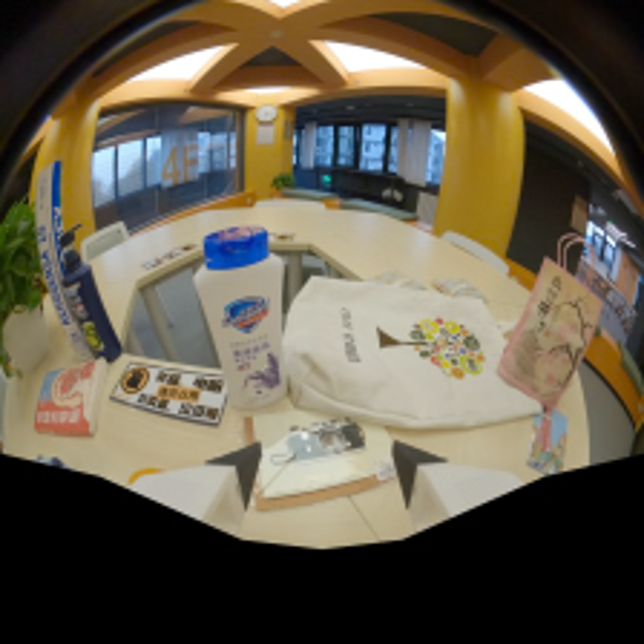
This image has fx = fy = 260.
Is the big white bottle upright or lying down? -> The big white bottle is standing upright.
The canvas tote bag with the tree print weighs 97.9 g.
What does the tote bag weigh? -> 97.9 g
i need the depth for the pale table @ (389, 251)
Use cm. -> ~75.3 cm
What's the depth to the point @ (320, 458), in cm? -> ~23.7 cm
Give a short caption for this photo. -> Assorted items on a meeting-room table
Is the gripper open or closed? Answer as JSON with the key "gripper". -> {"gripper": "open"}
